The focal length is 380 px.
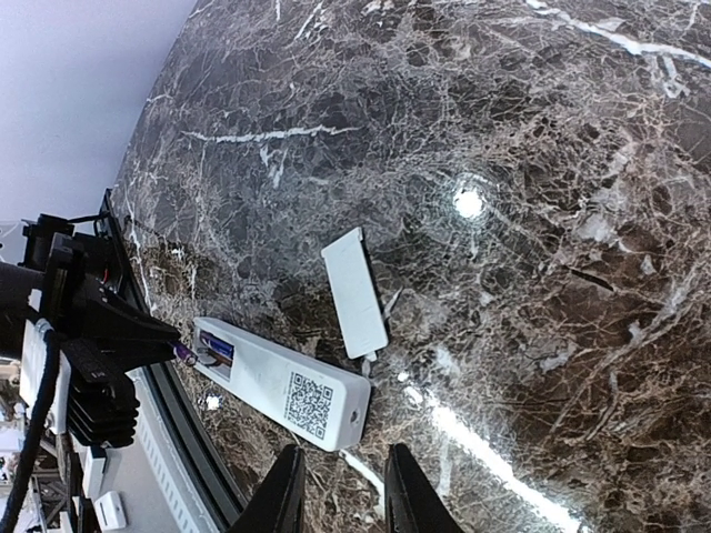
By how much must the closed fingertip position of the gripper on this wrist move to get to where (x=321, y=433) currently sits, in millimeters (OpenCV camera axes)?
(-11, 23, 68)

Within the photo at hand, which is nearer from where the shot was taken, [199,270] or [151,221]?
[199,270]

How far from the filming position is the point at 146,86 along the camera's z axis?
56.4cm

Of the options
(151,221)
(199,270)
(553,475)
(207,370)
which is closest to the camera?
(553,475)

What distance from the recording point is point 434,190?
0.167 metres

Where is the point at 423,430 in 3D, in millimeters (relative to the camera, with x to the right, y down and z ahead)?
(34, 70, 152)

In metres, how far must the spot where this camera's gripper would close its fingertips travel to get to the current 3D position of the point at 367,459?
0.085

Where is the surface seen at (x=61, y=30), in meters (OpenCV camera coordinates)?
(-0.474, -0.396, 0.427)

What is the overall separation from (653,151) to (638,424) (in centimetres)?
9.8

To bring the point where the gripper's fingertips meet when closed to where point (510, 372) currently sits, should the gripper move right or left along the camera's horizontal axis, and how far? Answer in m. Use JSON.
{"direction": "right", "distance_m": 0.063}

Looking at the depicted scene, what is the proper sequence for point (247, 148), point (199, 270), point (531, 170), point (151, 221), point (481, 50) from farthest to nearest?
point (151, 221) → point (199, 270) → point (247, 148) → point (481, 50) → point (531, 170)

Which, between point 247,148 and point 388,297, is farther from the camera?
point 247,148

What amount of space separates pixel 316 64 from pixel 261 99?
0.201 ft

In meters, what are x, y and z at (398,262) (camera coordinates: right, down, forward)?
(0.025, -0.002, 0.175)

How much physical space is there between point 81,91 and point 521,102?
2.244 feet

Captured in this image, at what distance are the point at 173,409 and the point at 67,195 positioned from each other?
537 mm

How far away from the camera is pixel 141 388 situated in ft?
1.157

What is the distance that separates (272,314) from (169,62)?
20.44 inches

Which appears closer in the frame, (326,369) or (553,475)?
(553,475)

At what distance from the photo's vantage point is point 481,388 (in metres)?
0.139

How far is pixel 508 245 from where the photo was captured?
141mm

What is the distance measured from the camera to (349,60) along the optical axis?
0.723ft

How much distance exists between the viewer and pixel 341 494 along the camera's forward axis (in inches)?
6.83

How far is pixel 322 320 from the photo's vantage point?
7.89 inches

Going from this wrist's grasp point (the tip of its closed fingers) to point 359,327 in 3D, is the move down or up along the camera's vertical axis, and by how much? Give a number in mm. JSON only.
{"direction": "up", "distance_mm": 24}

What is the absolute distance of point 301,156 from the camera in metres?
0.235

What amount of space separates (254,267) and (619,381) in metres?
0.215
